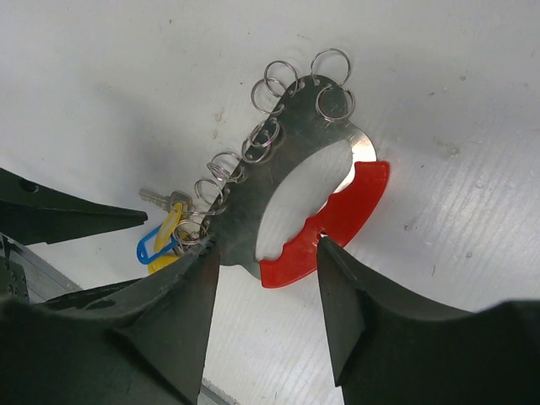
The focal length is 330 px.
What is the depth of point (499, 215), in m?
0.18
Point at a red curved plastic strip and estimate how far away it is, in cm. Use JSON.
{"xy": [349, 207], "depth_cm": 20.6}
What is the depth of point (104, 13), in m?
0.27
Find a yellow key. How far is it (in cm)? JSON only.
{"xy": [173, 218], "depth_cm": 25.6}
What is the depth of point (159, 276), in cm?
9.5
